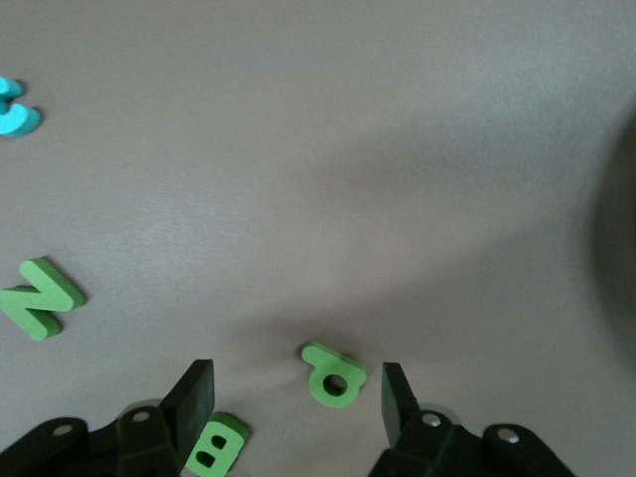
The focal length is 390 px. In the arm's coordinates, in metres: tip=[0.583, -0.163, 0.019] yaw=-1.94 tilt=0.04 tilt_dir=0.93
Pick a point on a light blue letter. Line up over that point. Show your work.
Light blue letter: pixel (15, 108)
Where the gripper would land: (302, 365)
Error right in the picture ≈ -0.126 m
Error up in the picture ≈ 0.124 m
Picture right, in the arm's axes = (cos(yaw), sin(yaw)) = (cos(-1.94), sin(-1.94)) = (-0.361, -0.933)
Picture up, in the arm's axes = (-sin(yaw), cos(yaw)) = (0.933, -0.361)
Move = error right × picture right + error up × picture up = -0.126 × (-0.361, -0.933) + 0.124 × (0.933, -0.361) = (0.161, 0.073) m
Goal = tip + move = (0.583, -0.163) + (0.161, 0.073) = (0.744, -0.090) m
Length of the move = √(0.161² + 0.073²) = 0.177 m
Lined up before moving (within 0.02 m)? 0.177 ≥ 0.02, so no
